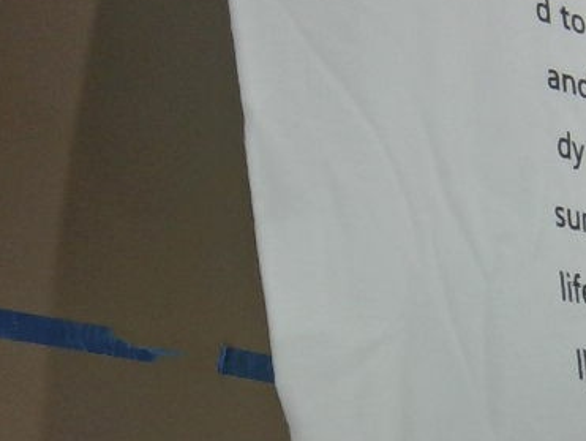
Measured from the camera, the point at (35,419) is 25.0 cm away.
Along the camera's viewing axis, the point at (51,337) is 25.1 cm out.
As the crow flies, the point at (468,86) to the point at (51,337) is 16.0 cm.
